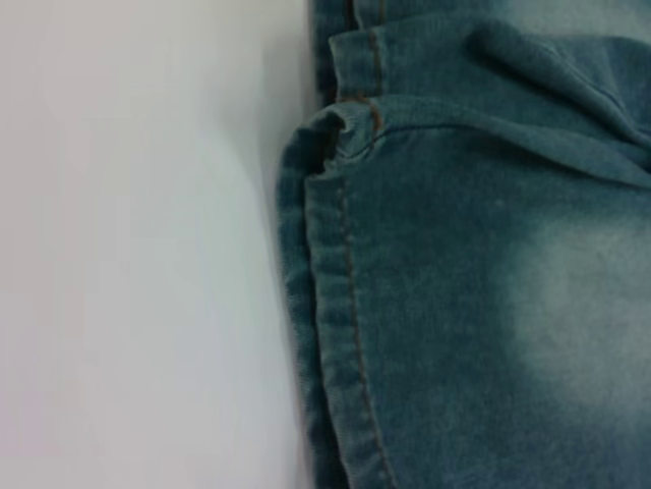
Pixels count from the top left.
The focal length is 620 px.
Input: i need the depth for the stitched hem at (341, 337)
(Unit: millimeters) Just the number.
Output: 213
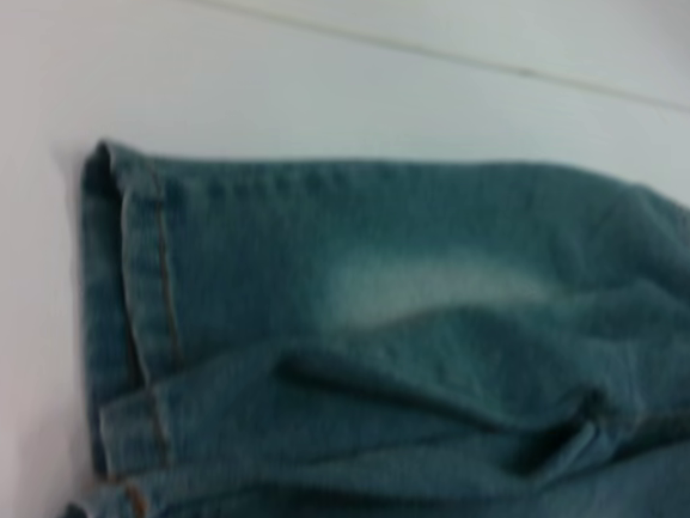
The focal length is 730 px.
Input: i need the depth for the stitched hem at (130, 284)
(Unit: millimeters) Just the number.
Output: 258
